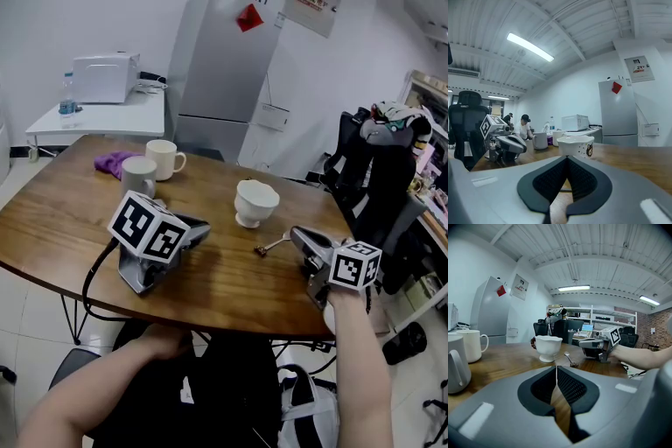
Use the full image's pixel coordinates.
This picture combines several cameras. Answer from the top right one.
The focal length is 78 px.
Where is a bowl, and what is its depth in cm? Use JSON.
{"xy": [575, 144], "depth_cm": 16.1}
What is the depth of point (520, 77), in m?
2.740
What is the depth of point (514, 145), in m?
0.197
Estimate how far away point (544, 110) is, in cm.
271.2
